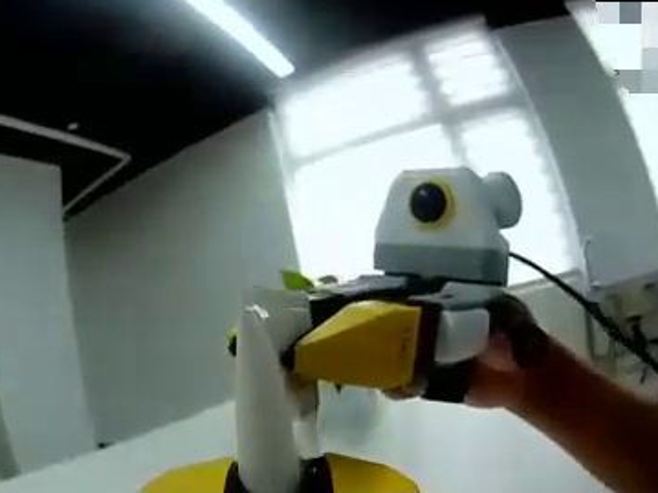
Between pixel [231, 479] and pixel [413, 334], the object deeper in the scene is pixel [413, 334].
Relative to the camera, pixel [437, 87] sits at a depth of 2.42 m.
Between pixel [437, 87] and pixel [195, 184], the distance is 1.97 m.
The segment joining pixel [129, 281] and pixel [248, 96] has a length of 1.89 m.
From pixel [231, 479] to pixel [413, 334] it is 0.08 m.
